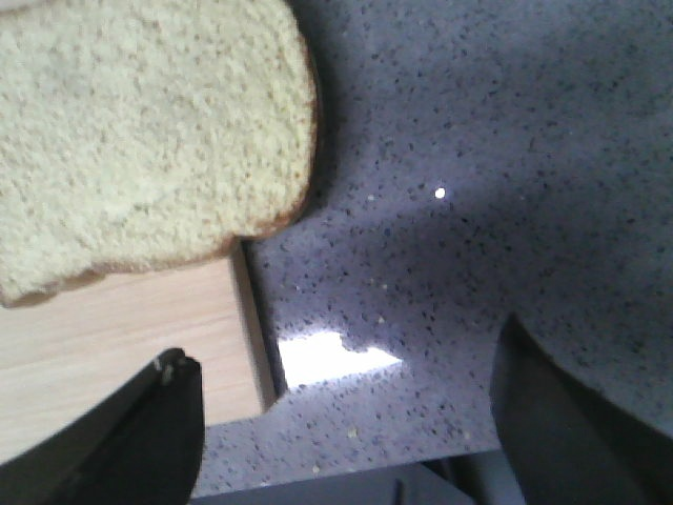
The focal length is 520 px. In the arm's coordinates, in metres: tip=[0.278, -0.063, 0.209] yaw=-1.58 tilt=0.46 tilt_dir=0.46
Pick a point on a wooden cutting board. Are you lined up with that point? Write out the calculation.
Wooden cutting board: pixel (70, 347)
Going straight down, the gripper lands at: (397, 327)
Gap right in the image ≈ -0.139 m
Gap up in the image ≈ -0.006 m
Image right, in the arm's axes = (cos(yaw), sin(yaw)) = (cos(-1.58), sin(-1.58)) = (-0.009, -1.000)
Image up, in the arm's axes = (-sin(yaw), cos(yaw)) = (1.000, -0.009)
Move = gap right × image right + gap up × image up = -0.139 × (-0.009, -1.000) + (-0.006) × (1.000, -0.009) = (-0.005, 0.139) m
Goal = tip + move = (0.278, -0.063) + (-0.005, 0.139) = (0.273, 0.076) m
Length of the move = √((-0.005)² + 0.139²) = 0.139 m
Lined up (within 0.02 m)? 0.139 ≥ 0.02, so no
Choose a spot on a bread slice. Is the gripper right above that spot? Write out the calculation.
Bread slice: pixel (158, 118)
Going straight down, the gripper lands at: (397, 327)
Gap right in the image ≈ -0.084 m
Gap up in the image ≈ 0.083 m
Image right, in the arm's axes = (cos(yaw), sin(yaw)) = (cos(-1.58), sin(-1.58)) = (-0.009, -1.000)
Image up, in the arm's axes = (-sin(yaw), cos(yaw)) = (1.000, -0.009)
Move = gap right × image right + gap up × image up = -0.084 × (-0.009, -1.000) + 0.083 × (1.000, -0.009) = (0.084, 0.083) m
Goal = tip + move = (0.278, -0.063) + (0.084, 0.083) = (0.362, 0.020) m
Length of the move = √(0.084² + 0.083²) = 0.118 m
Lined up (within 0.02 m)? 0.118 ≥ 0.02, so no
